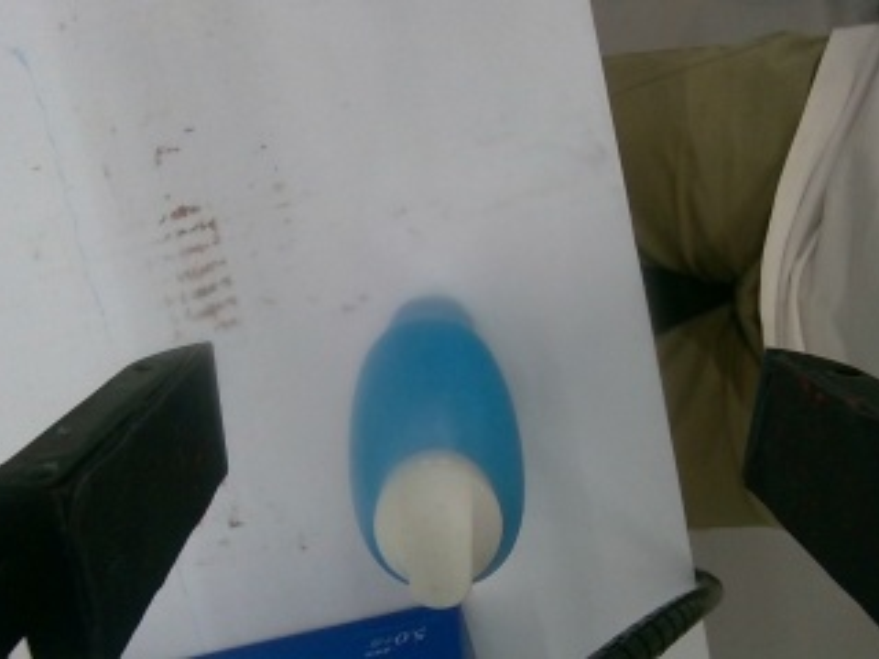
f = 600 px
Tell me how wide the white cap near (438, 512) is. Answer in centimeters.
3.2 cm

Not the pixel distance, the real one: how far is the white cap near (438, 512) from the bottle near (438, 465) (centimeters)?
1.2 cm

